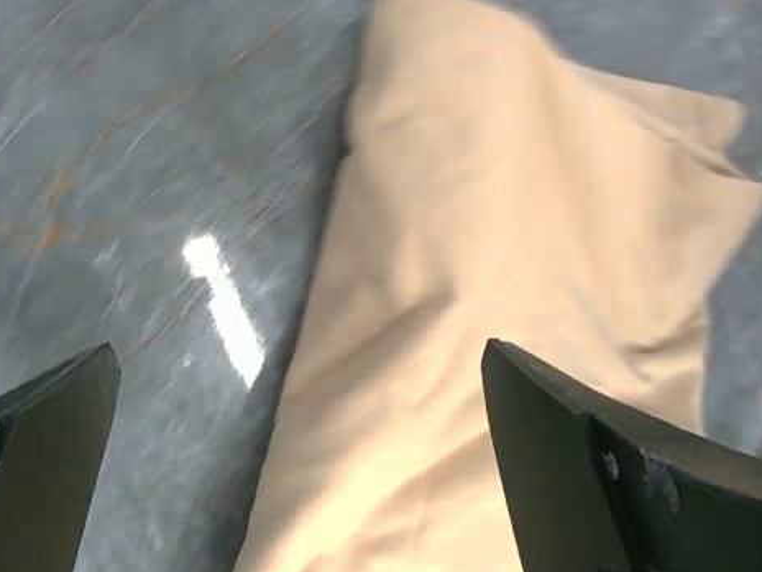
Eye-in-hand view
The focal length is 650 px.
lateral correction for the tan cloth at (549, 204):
Right
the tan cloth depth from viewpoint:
27.1cm
